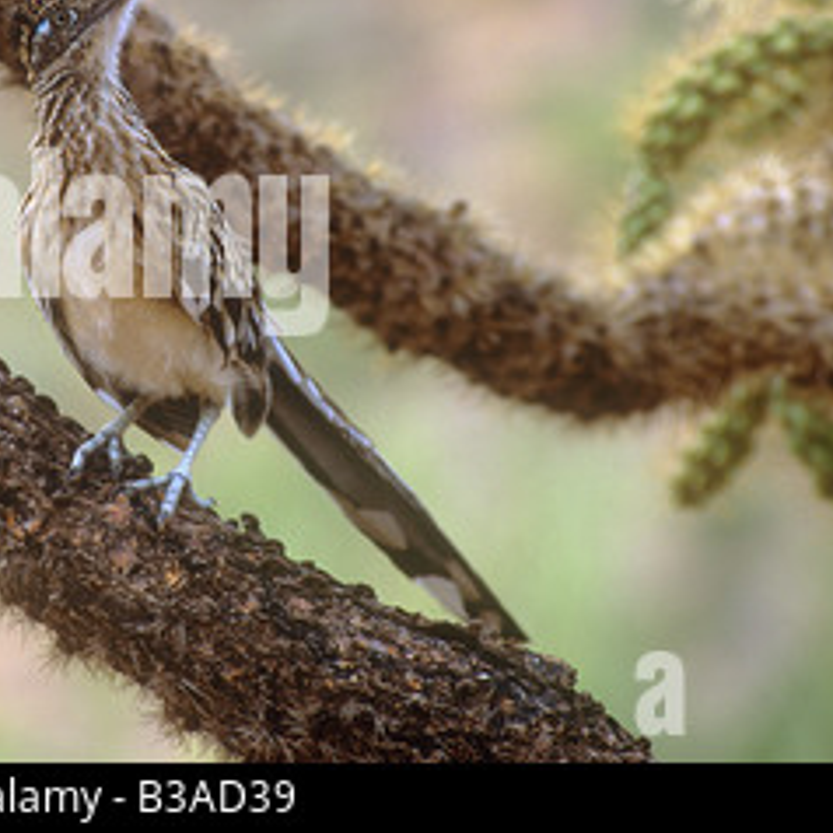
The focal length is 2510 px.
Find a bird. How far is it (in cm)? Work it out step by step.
Location: (183, 288)
Edges: (15, 15), (512, 638)
Size in pixels = √((512 − 15)² + (638 − 15)²) = 797 px
Actual size ≈ 41.0 cm
Depth = focal length × actual size ÷ size in pixels = 2510 × 41.0 ÷ 797 = 129.1 cm
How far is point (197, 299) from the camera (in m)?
1.281
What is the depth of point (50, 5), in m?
1.252
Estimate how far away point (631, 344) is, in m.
1.677
